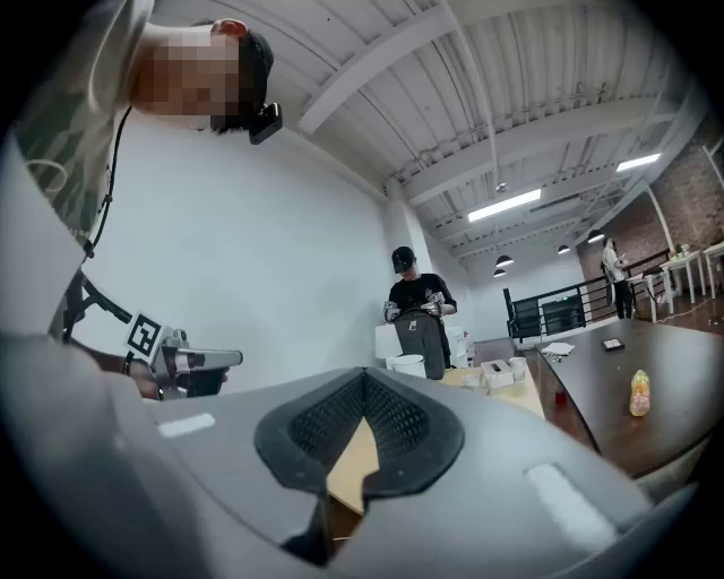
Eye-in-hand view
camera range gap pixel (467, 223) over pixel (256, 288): 2.5 metres
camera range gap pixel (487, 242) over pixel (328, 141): 2.8 metres
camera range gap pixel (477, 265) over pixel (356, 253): 3.7 metres
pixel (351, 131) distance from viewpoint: 1.4 metres
